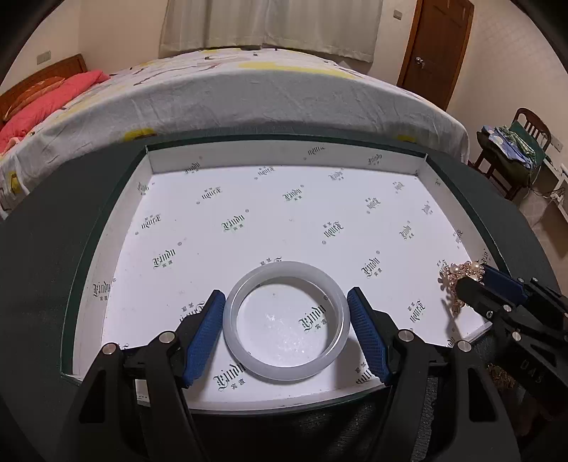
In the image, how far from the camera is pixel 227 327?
0.108m

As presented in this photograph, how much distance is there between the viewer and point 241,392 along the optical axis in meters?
0.091

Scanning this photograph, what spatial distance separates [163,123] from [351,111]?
0.357 meters

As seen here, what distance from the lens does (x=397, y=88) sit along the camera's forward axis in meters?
0.440

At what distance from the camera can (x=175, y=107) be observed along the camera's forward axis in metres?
0.304

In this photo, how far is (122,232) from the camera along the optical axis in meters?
0.138

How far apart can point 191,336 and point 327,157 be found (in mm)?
205

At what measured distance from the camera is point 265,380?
0.097 metres

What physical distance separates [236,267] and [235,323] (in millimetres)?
39

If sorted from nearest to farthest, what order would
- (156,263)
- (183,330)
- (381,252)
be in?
(183,330) < (156,263) < (381,252)

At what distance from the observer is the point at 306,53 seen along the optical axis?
119.3cm

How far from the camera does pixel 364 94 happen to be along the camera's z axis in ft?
1.122

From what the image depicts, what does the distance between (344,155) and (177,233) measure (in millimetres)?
181

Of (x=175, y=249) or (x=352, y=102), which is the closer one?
(x=175, y=249)

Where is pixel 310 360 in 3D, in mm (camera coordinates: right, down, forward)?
(13, 67, 106)

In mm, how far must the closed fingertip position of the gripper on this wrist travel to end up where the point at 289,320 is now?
16

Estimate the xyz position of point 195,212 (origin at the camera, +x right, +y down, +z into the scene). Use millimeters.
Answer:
(-75, -21, 166)

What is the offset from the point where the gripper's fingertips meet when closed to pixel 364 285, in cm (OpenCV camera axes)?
(5.3, -0.2, 1.0)

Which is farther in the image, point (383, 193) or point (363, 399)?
point (383, 193)

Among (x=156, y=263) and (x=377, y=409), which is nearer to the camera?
(x=377, y=409)

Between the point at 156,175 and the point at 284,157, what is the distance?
0.450ft

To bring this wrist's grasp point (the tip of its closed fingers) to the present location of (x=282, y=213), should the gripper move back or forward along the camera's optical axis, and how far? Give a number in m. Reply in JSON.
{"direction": "forward", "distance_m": 0.044}

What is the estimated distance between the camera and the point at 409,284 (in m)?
0.143

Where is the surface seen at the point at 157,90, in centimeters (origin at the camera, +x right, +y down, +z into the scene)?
(-23.7, -27.0, 27.9)

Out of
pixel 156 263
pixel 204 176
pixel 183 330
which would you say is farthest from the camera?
pixel 204 176

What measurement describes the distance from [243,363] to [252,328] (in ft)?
0.071

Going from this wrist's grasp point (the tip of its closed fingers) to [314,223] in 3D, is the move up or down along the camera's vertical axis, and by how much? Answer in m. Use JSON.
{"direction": "up", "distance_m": 0.047}
